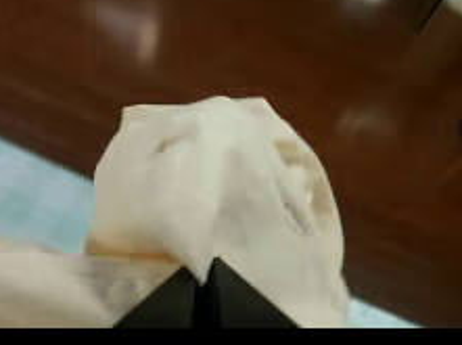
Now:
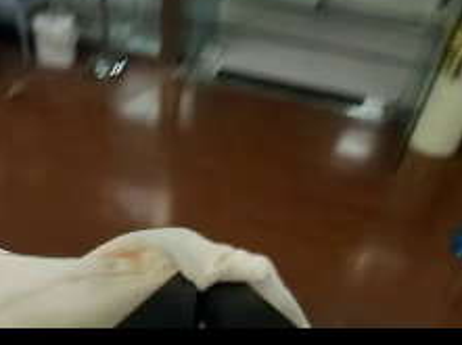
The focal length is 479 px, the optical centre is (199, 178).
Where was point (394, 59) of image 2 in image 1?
out of view
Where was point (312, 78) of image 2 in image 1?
out of view
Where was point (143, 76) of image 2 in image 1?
out of view
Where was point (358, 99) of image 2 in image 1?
out of view
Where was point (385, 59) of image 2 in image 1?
out of view
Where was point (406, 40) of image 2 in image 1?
out of view
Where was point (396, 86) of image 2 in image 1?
out of view
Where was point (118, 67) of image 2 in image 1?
out of view
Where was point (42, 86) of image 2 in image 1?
out of view
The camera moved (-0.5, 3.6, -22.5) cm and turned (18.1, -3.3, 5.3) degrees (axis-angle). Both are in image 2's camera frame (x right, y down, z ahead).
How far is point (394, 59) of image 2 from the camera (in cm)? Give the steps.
Match in image 1: out of view, so can't triangulate
Estimated depth ≈ 155.1 cm
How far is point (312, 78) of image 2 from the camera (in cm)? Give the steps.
Match in image 1: out of view, so can't triangulate
Estimated depth ≈ 150.6 cm
